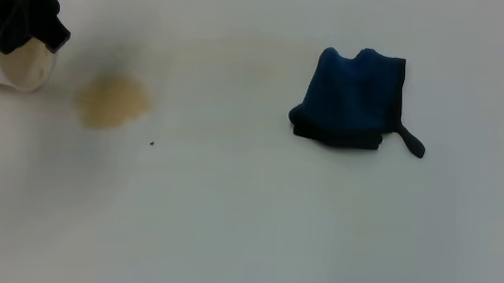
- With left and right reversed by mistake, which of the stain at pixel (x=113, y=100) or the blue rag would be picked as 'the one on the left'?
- The blue rag.
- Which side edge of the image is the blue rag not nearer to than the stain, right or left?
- Left.
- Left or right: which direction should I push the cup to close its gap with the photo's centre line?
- Right.
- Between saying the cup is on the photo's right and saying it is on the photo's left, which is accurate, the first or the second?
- The second.
